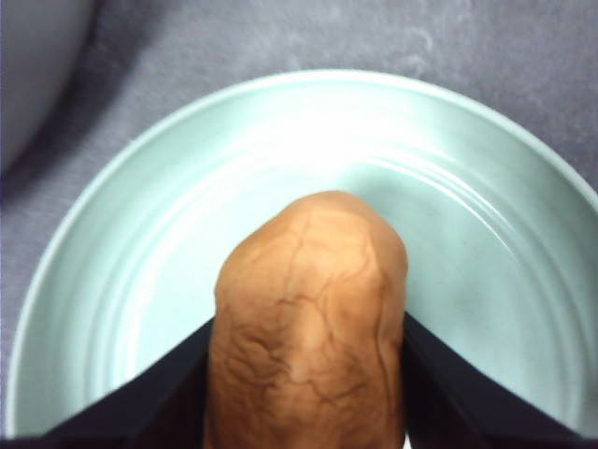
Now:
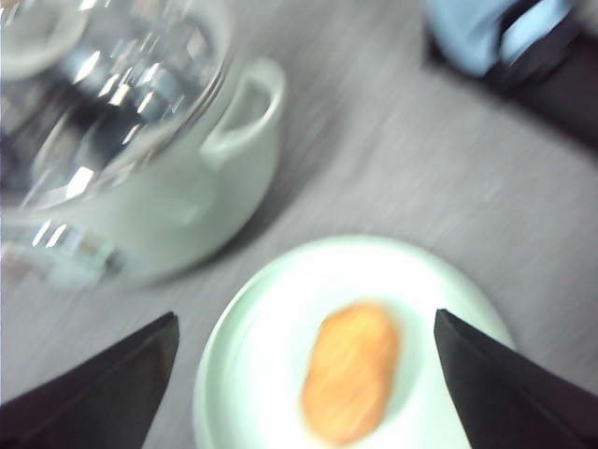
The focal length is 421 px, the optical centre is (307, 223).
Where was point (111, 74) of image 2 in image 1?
out of view
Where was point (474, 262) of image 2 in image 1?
[514, 74]
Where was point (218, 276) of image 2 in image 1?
[41, 210]
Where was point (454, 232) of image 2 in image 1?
[465, 23]
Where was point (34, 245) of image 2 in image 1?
out of view
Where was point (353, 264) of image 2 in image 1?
[279, 131]
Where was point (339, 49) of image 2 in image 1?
out of view
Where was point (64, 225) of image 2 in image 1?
out of view
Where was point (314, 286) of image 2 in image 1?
[214, 192]
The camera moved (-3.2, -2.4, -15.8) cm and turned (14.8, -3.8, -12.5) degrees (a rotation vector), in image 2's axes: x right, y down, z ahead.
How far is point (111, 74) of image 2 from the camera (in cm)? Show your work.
In image 1: out of view, so can't triangulate
Depth by eye ≈ 39.2 cm
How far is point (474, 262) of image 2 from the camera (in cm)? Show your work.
In image 1: (514, 74)
Lens distortion: small
With the camera's turn undone = (514, 74) rotated by (-14.8, 3.8, 12.5) degrees = (556, 235)
Disparity in x = 556 - 474 = 82 px
Pixels from centre = 556 - 307 = 249 px
Depth = (focal length · move right - pixels from centre · move ahead) / disparity = (421 · (-3.2) - 249 · (-15.8)) / 82 = (-1347.2 - (-3934.2)) / 82 = 2587 / 82 = 31.5 cm
